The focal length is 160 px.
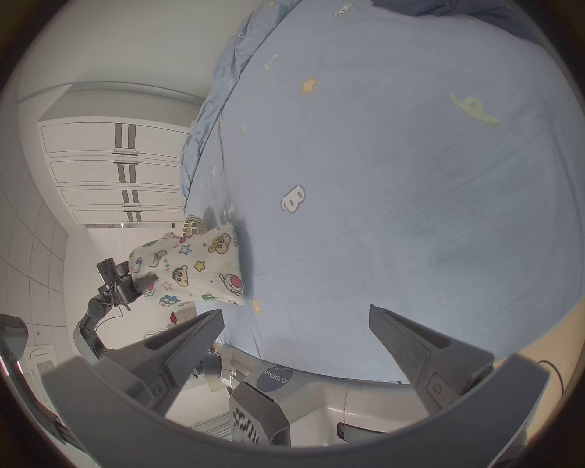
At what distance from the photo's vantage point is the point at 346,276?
170 mm

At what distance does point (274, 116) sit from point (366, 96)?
0.189 m

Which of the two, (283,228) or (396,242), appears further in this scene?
(283,228)

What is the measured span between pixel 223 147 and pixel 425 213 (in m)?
0.570

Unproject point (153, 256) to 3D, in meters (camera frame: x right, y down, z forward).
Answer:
(-0.306, 0.049, 0.278)

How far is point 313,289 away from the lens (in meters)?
0.204

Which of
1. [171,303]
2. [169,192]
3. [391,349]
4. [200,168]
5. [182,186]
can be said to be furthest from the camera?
[169,192]

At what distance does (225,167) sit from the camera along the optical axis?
1.445 ft

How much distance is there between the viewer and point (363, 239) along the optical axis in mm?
158

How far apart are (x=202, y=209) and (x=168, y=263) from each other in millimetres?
427

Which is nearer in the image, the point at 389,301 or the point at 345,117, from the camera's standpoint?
the point at 389,301

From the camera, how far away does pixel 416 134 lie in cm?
11.1

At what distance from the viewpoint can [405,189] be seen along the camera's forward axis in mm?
125

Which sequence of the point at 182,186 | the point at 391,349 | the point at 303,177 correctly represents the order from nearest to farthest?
the point at 391,349 → the point at 303,177 → the point at 182,186

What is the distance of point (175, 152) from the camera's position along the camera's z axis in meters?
1.122

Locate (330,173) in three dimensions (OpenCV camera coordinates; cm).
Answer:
(4.8, -7.5, 18.4)

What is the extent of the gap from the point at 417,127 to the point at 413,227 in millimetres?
97

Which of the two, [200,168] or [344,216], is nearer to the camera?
[344,216]

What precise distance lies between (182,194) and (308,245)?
4.041 feet

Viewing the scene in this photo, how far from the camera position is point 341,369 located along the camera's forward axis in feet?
0.543

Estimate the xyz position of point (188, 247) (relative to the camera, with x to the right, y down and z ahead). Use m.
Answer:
(-0.223, 0.030, 0.303)

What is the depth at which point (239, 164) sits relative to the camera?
37.1cm

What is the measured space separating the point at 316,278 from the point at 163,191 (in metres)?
2.003
